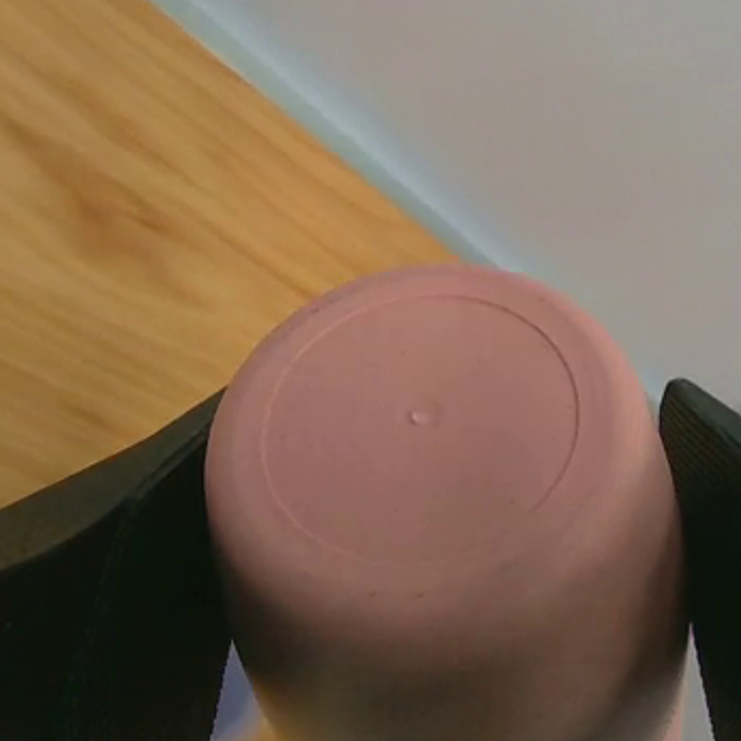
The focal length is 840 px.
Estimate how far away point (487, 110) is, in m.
0.616
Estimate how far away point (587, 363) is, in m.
0.111
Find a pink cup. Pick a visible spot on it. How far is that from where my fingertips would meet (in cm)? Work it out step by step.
Where the fingertips would meet: at (466, 410), depth ~ 14.9 cm
Pink cup: at (442, 504), depth ~ 9.9 cm
Ahead = object depth - fingertip depth = 9.9 - 14.9 = -5.0 cm
Right of the fingertips ~ -0.2 cm
Down from the fingertips ~ 0.4 cm
Straight-line distance = sqrt(ahead**2 + right**2 + down**2) = sqrt((-5.0)**2 + (-0.2)**2 + 0.4**2) = 5.0 cm
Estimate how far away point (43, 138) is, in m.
0.471
